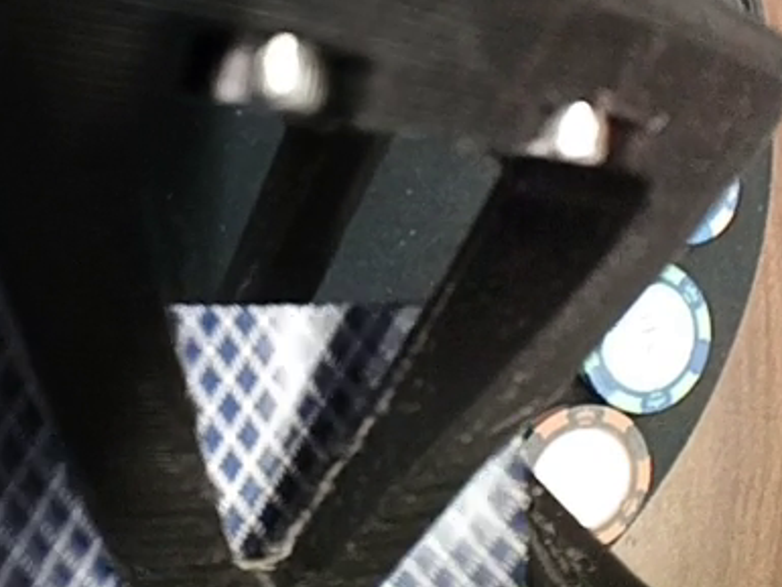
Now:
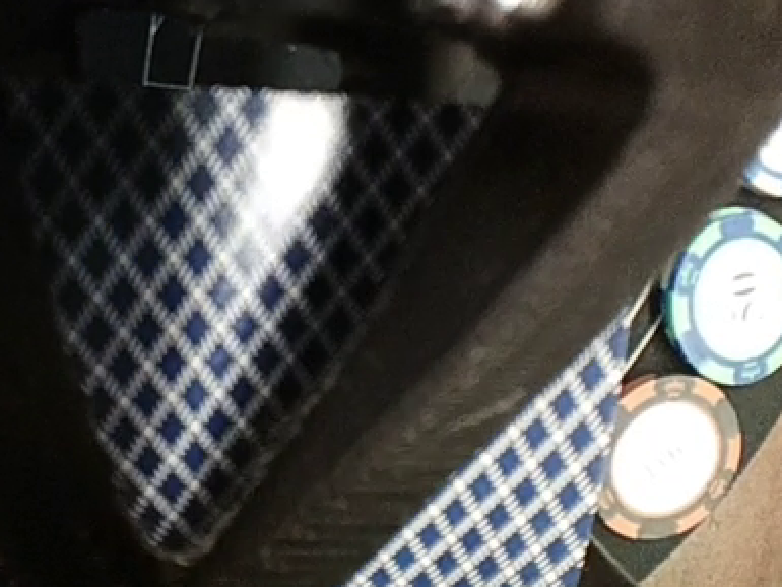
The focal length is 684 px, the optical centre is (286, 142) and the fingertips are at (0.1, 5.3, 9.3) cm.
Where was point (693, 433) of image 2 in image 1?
[605, 457]
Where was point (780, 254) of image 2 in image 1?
[681, 296]
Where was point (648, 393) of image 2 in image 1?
[561, 421]
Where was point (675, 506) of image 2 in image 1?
[593, 522]
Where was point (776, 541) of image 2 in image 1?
[692, 556]
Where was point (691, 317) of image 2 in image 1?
[600, 354]
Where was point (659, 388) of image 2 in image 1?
[571, 417]
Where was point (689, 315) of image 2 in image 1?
[598, 352]
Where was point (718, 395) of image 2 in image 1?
[626, 422]
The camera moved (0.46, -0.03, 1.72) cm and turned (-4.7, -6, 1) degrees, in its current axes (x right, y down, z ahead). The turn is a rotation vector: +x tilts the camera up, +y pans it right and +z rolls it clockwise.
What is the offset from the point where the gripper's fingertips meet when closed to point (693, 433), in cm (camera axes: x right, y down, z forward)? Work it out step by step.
Match in image 1: (605, 457)
Lens distortion: too large to triangulate
Depth by eye ≈ 12.7 cm
Right of the camera ≈ 9.2 cm
Down from the camera ≈ 6.6 cm
Offset = (right, down, depth) − fingertips = (9.2, 6.6, 12.7) − (0.1, 5.3, 9.3) = (9.1, 1.3, 3.4) cm
Between the fingers? no
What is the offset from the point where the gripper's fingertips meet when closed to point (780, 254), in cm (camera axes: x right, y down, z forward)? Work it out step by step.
Match in image 1: (681, 296)
Lens distortion: noticeable, but triangulation still works here
Corrected for the turn = (681, 296) rotated by (4.7, 6, -1) degrees = (778, 239)
Disparity in y = 239 − 254 = -15 px
Pixels from centre = 239 − 142 = 97 px
Depth = (focal length × move down − pixels from centre × move ahead) / disparity = (684 × (-0.03) − 97 × 1.72) / (-15) = (-20.52 − 166.84) / (-15) = -187.36 / (-15) = 12.5 cm
Right of the camera ≈ 11.1 cm
Down from the camera ≈ 2.5 cm
Offset = (right, down, depth) − fingertips = (11.1, 2.5, 12.5) − (0.1, 5.3, 9.3) = (11.0, -2.8, 3.2) cm
Between the fingers? no
